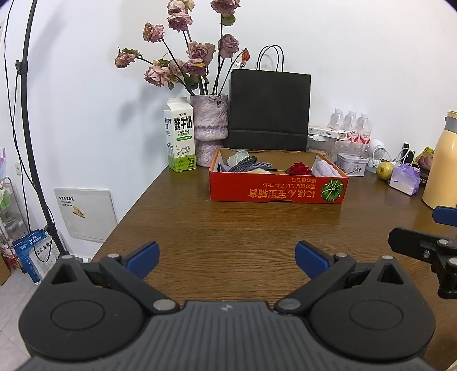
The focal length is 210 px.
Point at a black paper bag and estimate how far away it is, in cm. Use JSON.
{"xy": [268, 115], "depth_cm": 63.2}
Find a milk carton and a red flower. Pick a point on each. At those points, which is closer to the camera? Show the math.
Milk carton: pixel (178, 114), depth ≈ 59.3 cm
Red flower: pixel (299, 168), depth ≈ 50.4 cm
Comparison: 50.4 < 59.3
Closer: red flower
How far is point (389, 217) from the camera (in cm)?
41.0
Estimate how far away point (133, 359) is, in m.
0.034
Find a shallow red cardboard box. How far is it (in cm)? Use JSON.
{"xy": [278, 186], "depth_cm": 45.9}
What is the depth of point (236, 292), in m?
0.254
